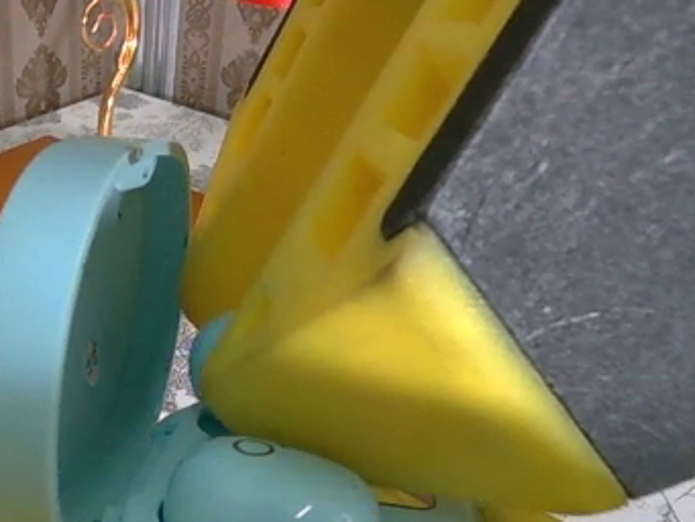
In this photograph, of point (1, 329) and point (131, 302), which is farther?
point (131, 302)

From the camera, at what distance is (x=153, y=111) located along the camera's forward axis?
782 mm

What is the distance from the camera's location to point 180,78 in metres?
0.87

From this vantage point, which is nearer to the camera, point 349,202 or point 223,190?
point 349,202

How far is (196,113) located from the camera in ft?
2.60

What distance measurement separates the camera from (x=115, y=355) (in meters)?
0.08

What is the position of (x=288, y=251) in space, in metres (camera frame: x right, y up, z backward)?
(-0.006, 0.001, -0.074)

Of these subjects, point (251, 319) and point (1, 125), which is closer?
point (251, 319)

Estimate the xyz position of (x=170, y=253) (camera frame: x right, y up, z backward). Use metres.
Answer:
(-0.023, 0.001, -0.101)

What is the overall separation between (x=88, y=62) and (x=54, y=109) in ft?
0.21

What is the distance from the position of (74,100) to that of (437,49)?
0.79m

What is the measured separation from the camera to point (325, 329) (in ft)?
0.21

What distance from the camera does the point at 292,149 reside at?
10.6cm

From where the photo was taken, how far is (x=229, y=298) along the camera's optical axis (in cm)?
10.9

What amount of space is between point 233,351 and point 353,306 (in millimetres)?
20

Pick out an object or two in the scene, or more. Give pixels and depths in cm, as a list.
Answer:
- pale blue earbud [270,512]: 7.0 cm

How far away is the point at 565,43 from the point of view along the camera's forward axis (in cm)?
5.4
